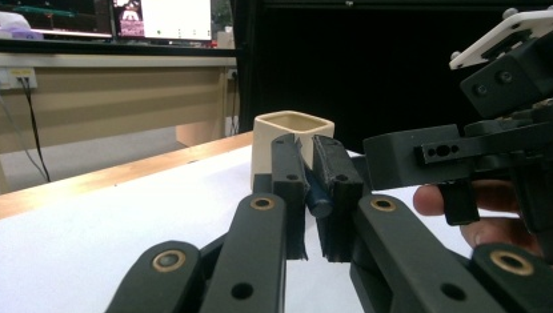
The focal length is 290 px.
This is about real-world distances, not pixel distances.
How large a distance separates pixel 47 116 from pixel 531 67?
63.15 inches

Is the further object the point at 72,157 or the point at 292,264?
the point at 72,157

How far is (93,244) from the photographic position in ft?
0.926

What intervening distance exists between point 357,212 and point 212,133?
2.000 metres

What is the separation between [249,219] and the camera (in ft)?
0.227

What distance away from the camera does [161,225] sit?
0.319 meters

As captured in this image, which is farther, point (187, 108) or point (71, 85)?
point (187, 108)

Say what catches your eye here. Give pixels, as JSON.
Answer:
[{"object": "cup", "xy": [273, 131]}]

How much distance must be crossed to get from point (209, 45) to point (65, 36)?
92.0 centimetres

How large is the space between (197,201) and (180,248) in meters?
0.319

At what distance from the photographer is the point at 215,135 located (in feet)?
6.598

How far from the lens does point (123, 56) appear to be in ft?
4.582

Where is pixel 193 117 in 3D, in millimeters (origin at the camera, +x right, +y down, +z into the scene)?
(-522, -245, 1827)

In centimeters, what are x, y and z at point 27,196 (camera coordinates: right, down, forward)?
(-32.2, 5.2, 37.0)

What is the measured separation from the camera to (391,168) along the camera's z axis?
12.8 centimetres

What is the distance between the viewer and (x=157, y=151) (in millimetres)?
2207

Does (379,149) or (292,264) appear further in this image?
(292,264)

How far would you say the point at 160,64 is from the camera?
152.9 cm
